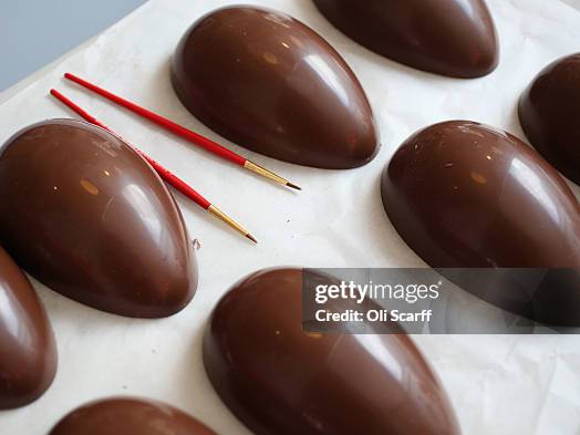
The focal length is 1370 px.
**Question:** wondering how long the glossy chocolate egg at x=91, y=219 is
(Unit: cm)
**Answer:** 13.1 centimeters

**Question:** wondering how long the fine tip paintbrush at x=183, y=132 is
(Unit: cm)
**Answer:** 15.8 centimeters

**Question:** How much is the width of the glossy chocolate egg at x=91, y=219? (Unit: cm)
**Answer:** 8.7 centimeters

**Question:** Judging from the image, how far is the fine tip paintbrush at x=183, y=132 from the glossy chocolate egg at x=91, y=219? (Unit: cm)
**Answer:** 12.3 centimeters

